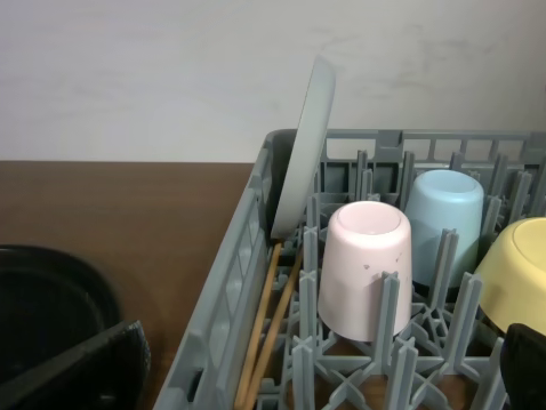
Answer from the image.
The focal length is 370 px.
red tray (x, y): not in the image
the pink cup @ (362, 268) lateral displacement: right 2.6 cm
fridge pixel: fridge not found
